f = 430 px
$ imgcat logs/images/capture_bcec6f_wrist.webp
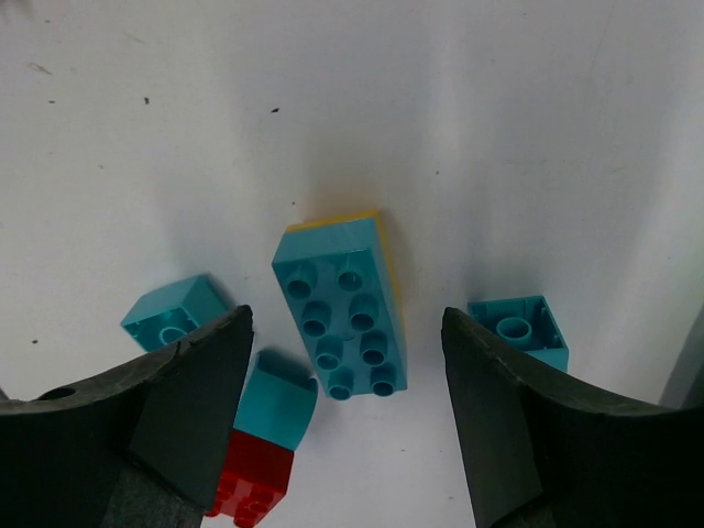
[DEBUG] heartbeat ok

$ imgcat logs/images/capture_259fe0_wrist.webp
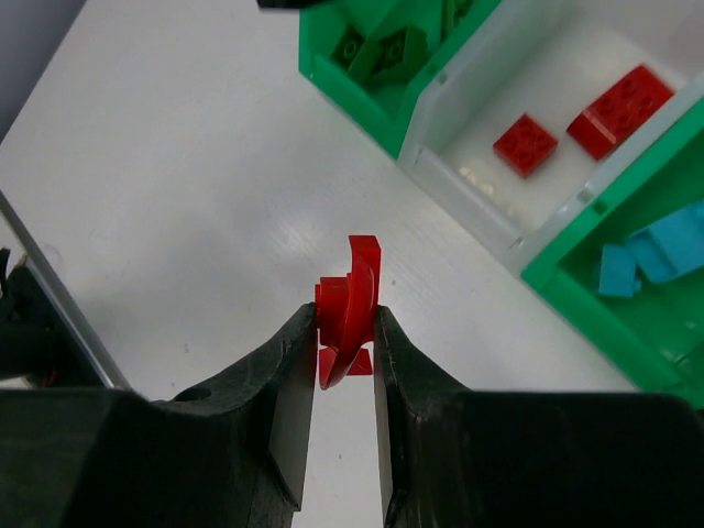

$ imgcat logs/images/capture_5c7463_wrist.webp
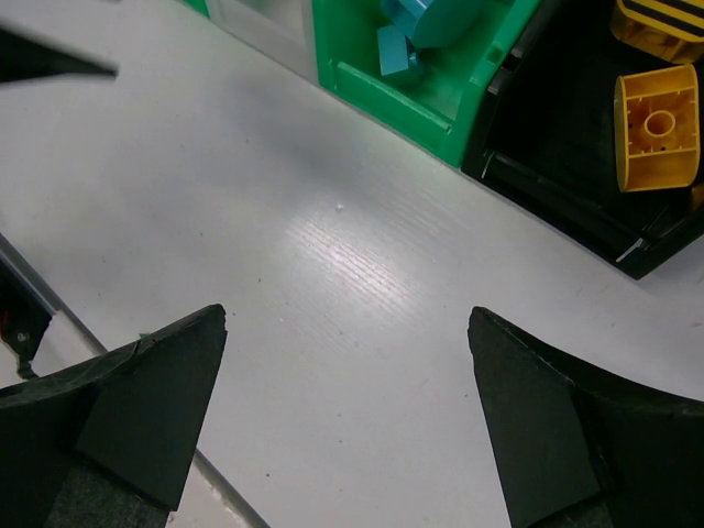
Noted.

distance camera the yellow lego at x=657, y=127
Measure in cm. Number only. 22.3
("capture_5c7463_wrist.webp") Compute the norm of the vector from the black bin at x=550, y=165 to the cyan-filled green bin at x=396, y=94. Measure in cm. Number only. 10.8
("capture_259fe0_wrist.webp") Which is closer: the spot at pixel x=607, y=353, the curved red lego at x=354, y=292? curved red lego at x=354, y=292
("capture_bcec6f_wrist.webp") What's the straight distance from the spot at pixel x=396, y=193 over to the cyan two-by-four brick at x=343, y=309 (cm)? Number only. 4.8
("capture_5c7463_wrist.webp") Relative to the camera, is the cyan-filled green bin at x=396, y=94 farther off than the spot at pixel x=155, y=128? no
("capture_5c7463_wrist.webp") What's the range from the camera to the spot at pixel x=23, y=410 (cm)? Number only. 6.2
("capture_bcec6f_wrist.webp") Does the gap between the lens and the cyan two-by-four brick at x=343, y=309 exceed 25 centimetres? no
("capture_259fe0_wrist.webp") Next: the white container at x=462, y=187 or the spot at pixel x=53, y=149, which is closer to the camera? white container at x=462, y=187
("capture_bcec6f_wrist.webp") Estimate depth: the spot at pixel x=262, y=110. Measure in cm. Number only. 14.3
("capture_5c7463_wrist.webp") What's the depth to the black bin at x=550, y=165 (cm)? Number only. 27.6
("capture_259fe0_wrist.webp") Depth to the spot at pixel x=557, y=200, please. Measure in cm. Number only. 31.3
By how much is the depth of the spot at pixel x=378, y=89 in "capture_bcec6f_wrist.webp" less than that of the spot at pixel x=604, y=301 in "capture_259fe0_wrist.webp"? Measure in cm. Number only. 16.1
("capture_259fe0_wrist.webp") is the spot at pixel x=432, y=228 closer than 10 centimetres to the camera no
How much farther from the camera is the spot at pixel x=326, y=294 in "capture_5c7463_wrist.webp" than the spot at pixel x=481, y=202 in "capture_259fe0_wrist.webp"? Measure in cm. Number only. 6.1
